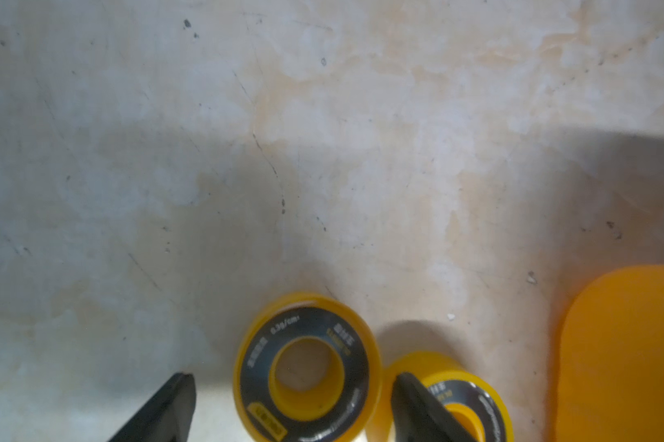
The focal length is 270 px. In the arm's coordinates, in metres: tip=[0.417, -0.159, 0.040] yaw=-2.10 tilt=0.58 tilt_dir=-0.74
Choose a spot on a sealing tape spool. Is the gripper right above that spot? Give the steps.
Sealing tape spool: pixel (300, 424)
Spot straight below the gripper: (293, 360)
Gap right in the picture ≈ 0.002 m
Gap up in the picture ≈ -0.017 m
Picture right, in the arm's axes = (cos(yaw), sin(yaw)) = (cos(-2.10), sin(-2.10)) = (-0.505, -0.863)
Picture up, in the arm's axes = (-sin(yaw), cos(yaw)) = (0.863, -0.505)
Move = gap right × picture right + gap up × picture up = 0.002 × (-0.505, -0.863) + (-0.017) × (0.863, -0.505) = (-0.016, 0.007) m
New position = tip + move = (0.417, -0.159) + (-0.016, 0.007) = (0.401, -0.152) m
Distance to move = √((-0.016)² + 0.007²) = 0.017 m
Lined up (within 0.02 m)? 0.017 < 0.02, so yes
